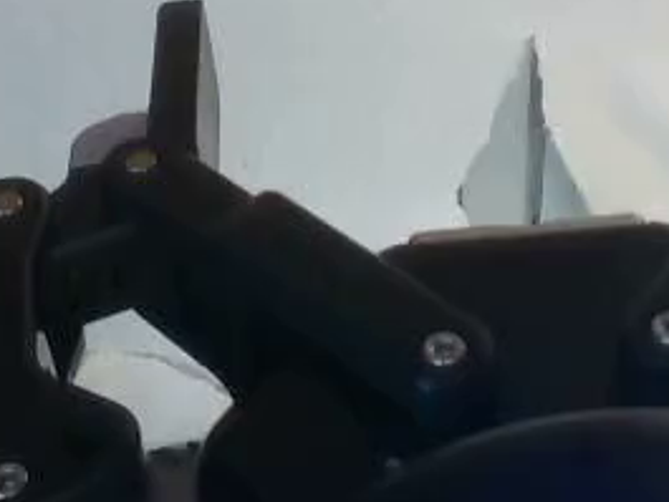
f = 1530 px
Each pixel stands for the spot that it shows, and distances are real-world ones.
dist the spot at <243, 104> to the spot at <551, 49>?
~14.5 centimeters.
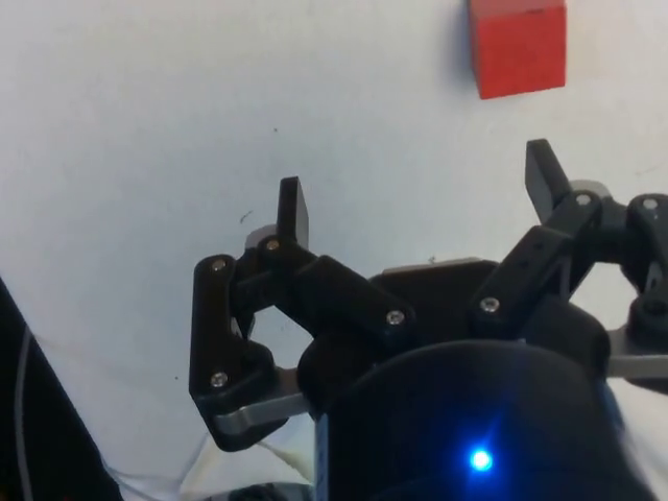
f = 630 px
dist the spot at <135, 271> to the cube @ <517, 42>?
~35.9 centimeters.
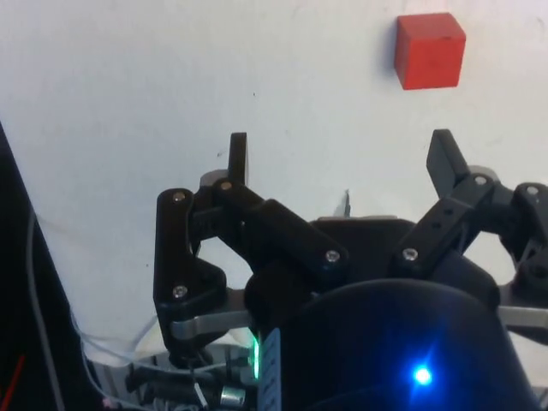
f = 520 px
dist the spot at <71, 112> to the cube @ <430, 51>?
~35.9 centimeters.
